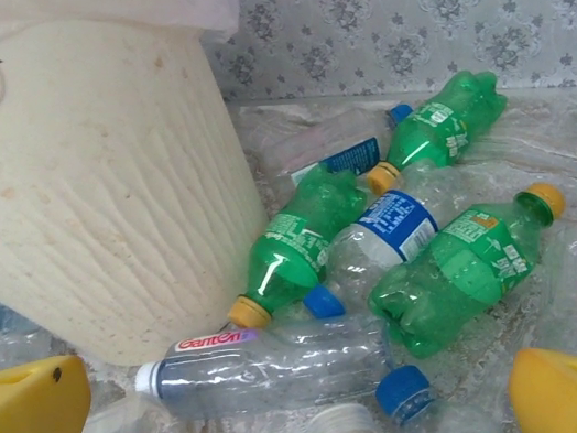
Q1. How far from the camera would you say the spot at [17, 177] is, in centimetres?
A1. roughly 21.2 centimetres

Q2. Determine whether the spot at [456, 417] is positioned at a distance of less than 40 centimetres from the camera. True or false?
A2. true

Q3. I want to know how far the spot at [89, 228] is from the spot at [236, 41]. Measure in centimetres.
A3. roughly 42.3 centimetres

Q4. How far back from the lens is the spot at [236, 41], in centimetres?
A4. roughly 58.8 centimetres

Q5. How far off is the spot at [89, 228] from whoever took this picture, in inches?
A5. roughly 9.8 inches

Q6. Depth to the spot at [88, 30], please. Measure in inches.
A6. roughly 7.9 inches

